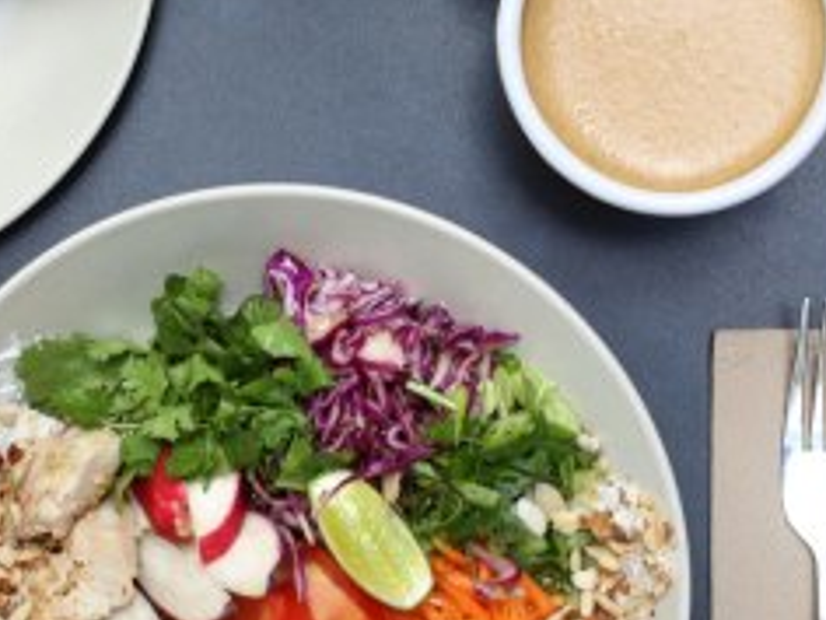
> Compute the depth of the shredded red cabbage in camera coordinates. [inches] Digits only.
27.8
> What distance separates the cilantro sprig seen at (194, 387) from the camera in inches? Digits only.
27.8
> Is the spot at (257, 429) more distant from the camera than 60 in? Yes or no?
No
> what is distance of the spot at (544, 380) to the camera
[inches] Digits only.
28.1
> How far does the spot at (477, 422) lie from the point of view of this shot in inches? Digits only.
27.9
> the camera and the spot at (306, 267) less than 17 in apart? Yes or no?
No
